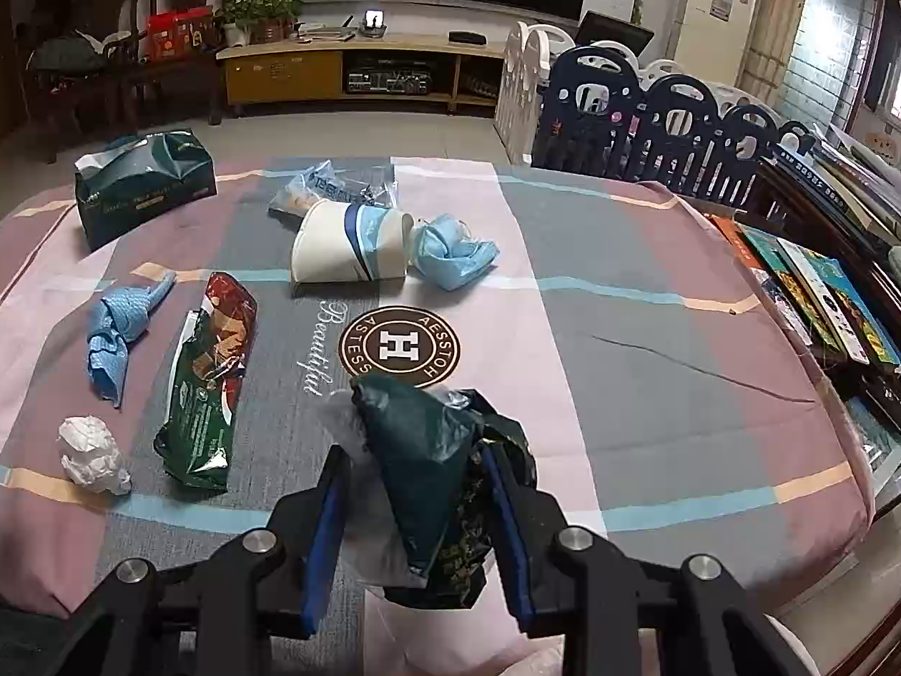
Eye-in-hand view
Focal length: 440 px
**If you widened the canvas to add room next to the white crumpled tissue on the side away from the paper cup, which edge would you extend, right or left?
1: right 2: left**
2

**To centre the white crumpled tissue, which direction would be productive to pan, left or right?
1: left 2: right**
1

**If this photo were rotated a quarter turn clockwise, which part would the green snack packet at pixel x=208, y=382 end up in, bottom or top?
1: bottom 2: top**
2

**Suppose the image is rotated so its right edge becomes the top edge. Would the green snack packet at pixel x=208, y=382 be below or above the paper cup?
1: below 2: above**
1

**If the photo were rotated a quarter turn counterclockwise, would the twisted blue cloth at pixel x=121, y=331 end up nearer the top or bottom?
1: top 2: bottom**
2

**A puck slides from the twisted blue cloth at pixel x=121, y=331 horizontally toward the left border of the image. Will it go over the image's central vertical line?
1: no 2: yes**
1

